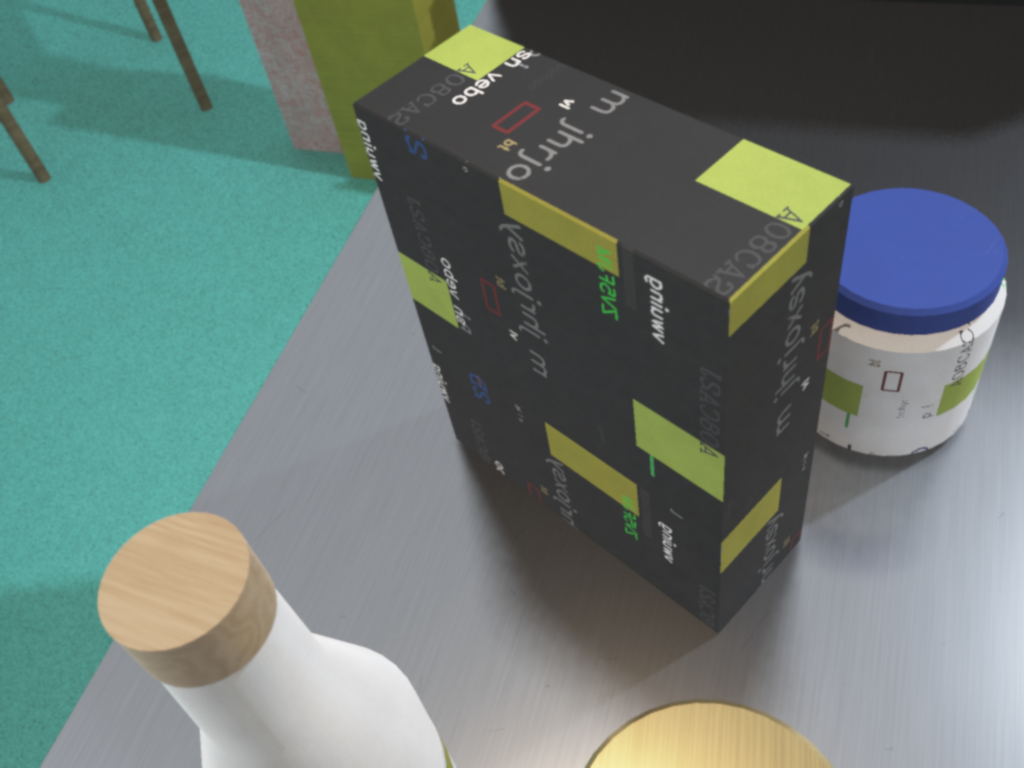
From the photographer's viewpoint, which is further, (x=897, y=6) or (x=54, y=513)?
(x=54, y=513)

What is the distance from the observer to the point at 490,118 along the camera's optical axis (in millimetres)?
330

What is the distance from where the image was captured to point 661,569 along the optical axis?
0.41 m

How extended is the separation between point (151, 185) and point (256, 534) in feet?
5.91

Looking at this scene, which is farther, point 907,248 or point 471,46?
point 907,248

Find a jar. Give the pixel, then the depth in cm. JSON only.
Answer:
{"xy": [910, 321], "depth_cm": 38.8}

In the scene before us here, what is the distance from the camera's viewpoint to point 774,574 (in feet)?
1.40

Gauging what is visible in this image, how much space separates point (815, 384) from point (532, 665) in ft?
0.55

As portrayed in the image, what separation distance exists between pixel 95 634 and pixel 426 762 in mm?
1319

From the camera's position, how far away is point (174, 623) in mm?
187

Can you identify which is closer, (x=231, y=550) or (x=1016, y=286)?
(x=231, y=550)

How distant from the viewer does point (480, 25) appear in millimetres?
742

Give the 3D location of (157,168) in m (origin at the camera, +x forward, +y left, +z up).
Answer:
(2.131, 0.754, 0.459)

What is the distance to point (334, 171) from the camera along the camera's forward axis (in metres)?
2.04

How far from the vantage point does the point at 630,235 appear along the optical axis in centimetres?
28.5

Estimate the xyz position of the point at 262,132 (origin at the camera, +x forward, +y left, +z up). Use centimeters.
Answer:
(216.1, 53.8, 54.3)

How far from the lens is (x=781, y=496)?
0.38 m

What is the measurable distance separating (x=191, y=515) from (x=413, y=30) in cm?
161.4
